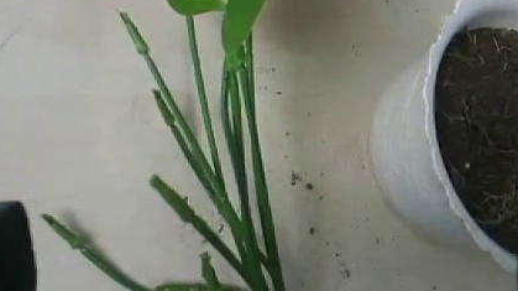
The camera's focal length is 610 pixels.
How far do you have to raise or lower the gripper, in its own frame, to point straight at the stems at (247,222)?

down 7.5 centimetres

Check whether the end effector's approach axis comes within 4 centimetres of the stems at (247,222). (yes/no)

no

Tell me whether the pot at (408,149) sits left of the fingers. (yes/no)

no

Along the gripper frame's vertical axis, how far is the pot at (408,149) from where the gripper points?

down 3.8 centimetres

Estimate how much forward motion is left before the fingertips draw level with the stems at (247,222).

12.3 centimetres

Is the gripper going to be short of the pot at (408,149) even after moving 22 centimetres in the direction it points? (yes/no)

no

